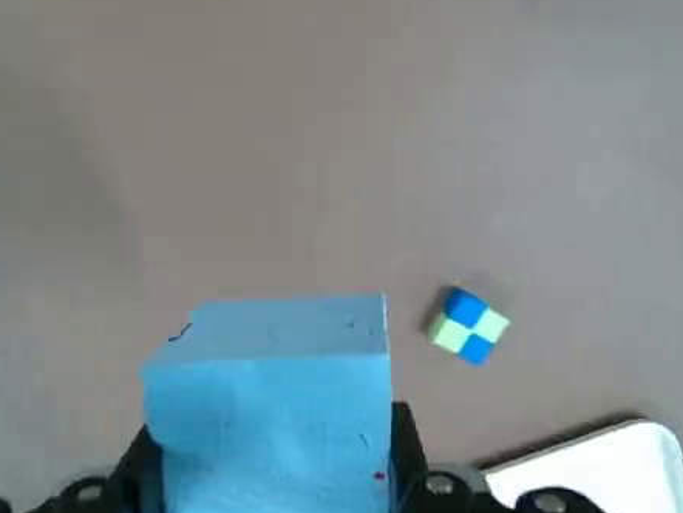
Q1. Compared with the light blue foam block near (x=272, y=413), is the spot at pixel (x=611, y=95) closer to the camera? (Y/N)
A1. N

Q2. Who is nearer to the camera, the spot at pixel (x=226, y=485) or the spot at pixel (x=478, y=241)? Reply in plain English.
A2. Between the spot at pixel (x=226, y=485) and the spot at pixel (x=478, y=241), the one closer to the camera is the spot at pixel (x=226, y=485).

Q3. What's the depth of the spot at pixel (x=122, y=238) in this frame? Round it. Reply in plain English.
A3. In this image, the depth of the spot at pixel (x=122, y=238) is roughly 16 in.

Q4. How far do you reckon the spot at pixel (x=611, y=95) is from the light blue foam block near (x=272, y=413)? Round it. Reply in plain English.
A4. The spot at pixel (x=611, y=95) and the light blue foam block near (x=272, y=413) are 15 in apart.

